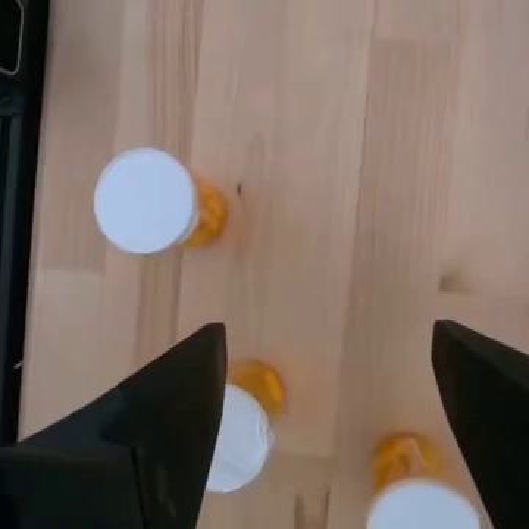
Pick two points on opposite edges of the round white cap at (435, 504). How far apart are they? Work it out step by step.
True size ≈ 3.6 cm
Opposite edges: (375, 504), (469, 504)
Size in pixels = 469 - 375 = 94 px
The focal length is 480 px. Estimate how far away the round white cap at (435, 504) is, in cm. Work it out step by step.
Distance = focal length · true size / size in pixels = 480 · 3.6 / 94 = 18.4 cm
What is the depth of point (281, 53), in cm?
25.5
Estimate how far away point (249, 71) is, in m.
0.258
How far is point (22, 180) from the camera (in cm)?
27.3
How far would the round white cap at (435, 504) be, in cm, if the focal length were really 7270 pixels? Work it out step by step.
Distance = focal length · true size / size in pixels = 7270 · 3.6 / 94 = 278.4 cm
